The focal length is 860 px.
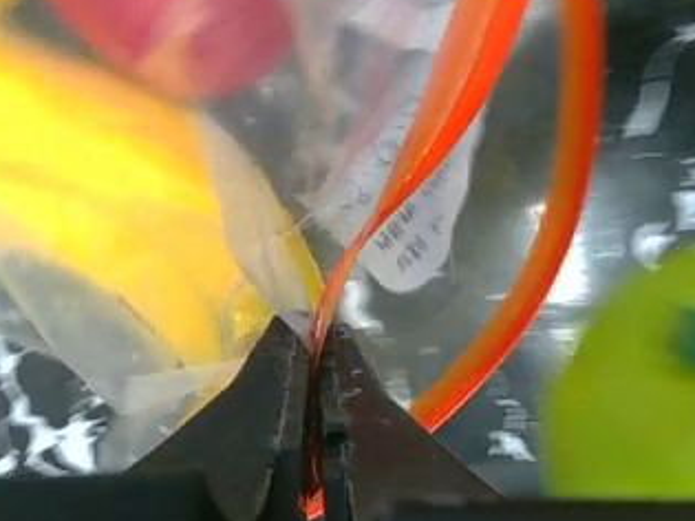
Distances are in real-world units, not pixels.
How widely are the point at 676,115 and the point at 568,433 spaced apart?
0.176 m

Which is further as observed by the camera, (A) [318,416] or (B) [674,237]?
(B) [674,237]

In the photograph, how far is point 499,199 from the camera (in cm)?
30.7

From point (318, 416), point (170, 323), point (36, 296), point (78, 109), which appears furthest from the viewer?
point (36, 296)

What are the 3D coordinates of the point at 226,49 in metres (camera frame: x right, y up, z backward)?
(-0.038, 0.067, -0.268)

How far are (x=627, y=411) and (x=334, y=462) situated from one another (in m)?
0.076

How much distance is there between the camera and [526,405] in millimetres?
331

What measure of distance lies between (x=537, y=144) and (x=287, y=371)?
0.209 meters

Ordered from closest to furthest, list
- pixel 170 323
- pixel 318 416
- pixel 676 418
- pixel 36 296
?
pixel 318 416, pixel 676 418, pixel 170 323, pixel 36 296

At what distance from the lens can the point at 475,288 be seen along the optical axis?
0.316m

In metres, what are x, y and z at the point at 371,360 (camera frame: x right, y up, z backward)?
(0.009, -0.037, -0.326)

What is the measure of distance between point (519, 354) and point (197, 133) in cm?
14.5

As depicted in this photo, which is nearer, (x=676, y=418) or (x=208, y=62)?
(x=676, y=418)

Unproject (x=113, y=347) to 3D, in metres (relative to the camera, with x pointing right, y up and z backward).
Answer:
(-0.084, -0.031, -0.309)

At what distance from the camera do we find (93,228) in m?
0.272

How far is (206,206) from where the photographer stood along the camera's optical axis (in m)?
0.266

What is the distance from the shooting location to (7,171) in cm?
26.5

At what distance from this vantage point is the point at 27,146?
0.863 ft

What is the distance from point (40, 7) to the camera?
265mm

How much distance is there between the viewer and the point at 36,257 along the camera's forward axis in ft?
0.938

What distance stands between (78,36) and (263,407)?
0.667 ft

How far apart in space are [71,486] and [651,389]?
12.8 cm

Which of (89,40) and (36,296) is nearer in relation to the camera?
(89,40)
